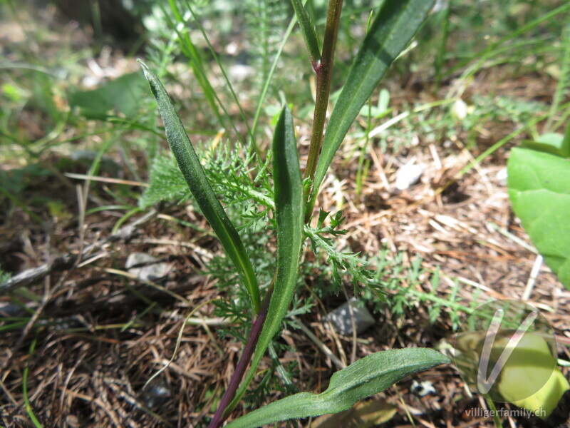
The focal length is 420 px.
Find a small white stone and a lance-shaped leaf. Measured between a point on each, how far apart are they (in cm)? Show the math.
Small white stone: pixel (147, 267), depth ≈ 16.8 cm
Lance-shaped leaf: pixel (286, 234), depth ≈ 10.0 cm
Difference across the image ≈ 5.8 cm
Depth difference = 16.8 − 10.0 = 6.8 cm
Straight-line distance = √(difference across the image² + depth difference²) = √(5.8² + 6.8²) = 8.9 cm
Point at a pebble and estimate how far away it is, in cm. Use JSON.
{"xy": [345, 319], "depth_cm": 14.6}
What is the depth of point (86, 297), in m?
0.16
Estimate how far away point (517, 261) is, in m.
0.16
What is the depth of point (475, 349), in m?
0.13
